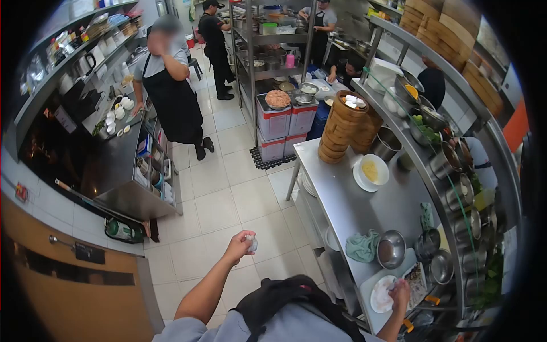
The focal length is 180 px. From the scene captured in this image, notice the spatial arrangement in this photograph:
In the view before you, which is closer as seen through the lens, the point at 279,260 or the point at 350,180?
the point at 350,180

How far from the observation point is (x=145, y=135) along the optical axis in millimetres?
1120

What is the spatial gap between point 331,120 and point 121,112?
167.0cm

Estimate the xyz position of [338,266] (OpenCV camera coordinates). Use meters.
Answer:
(0.433, 0.552, 0.907)

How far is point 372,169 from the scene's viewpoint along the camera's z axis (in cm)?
81.9

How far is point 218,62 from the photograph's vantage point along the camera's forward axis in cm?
181.3

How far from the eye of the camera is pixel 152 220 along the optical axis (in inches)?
57.31

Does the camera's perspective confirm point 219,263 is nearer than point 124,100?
Yes

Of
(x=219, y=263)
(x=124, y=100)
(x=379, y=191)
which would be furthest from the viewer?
(x=124, y=100)

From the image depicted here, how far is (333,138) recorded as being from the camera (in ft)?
2.46

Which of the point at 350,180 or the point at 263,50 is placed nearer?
the point at 350,180

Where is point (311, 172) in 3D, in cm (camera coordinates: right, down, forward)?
(22.7, -1.9, 88.2)

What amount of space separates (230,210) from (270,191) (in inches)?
16.70

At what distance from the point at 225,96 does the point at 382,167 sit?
2170 millimetres

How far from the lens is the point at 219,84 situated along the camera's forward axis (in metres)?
2.14

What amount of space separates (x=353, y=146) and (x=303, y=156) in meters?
0.33

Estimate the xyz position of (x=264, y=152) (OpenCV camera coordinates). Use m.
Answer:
(-0.021, -0.225, 1.685)

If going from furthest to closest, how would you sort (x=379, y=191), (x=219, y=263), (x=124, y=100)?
(x=124, y=100), (x=379, y=191), (x=219, y=263)

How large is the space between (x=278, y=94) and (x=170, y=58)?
0.83 m

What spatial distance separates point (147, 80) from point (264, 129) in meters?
1.08

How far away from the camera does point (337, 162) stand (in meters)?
0.88

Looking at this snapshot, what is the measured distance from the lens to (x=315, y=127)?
1.57 m

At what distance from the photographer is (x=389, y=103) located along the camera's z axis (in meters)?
0.53
